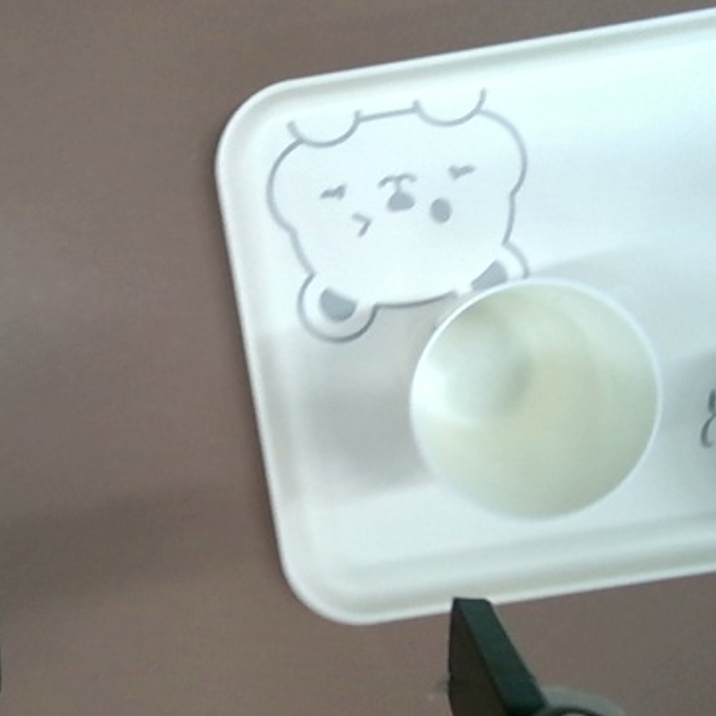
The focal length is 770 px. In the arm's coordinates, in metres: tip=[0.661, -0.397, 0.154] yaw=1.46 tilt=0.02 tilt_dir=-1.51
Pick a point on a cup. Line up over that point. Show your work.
Cup: pixel (535, 388)
Going straight down, the gripper lands at: (255, 461)
Offset right in the picture ≈ 0.117 m
Offset up in the picture ≈ 0.029 m
Picture right, in the arm's axes = (cos(yaw), sin(yaw)) = (cos(1.46), sin(1.46)) = (0.111, 0.994)
Picture up, in the arm's axes = (-sin(yaw), cos(yaw)) = (-0.994, 0.111)
Move = offset right × picture right + offset up × picture up = 0.117 × (0.111, 0.994) + 0.029 × (-0.994, 0.111) = (-0.016, 0.120) m
New position = tip + move = (0.661, -0.397) + (-0.016, 0.120) = (0.645, -0.277) m
Distance to move = √((-0.016)² + 0.120²) = 0.121 m
Lined up to begin with (within 0.02 m)? 0.121 ≥ 0.02, so no
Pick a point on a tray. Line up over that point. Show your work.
Tray: pixel (689, 163)
Going straight down, the gripper lands at: (255, 461)
Offset right in the picture ≈ 0.176 m
Offset up in the picture ≈ 0.119 m
Picture right, in the arm's axes = (cos(yaw), sin(yaw)) = (cos(1.46), sin(1.46)) = (0.111, 0.994)
Picture up, in the arm's axes = (-sin(yaw), cos(yaw)) = (-0.994, 0.111)
Move = offset right × picture right + offset up × picture up = 0.176 × (0.111, 0.994) + 0.119 × (-0.994, 0.111) = (-0.099, 0.188) m
New position = tip + move = (0.661, -0.397) + (-0.099, 0.188) = (0.562, -0.209) m
Distance to move = √((-0.099)² + 0.188²) = 0.212 m
Lined up to begin with (within 0.02 m)? 0.212 ≥ 0.02, so no
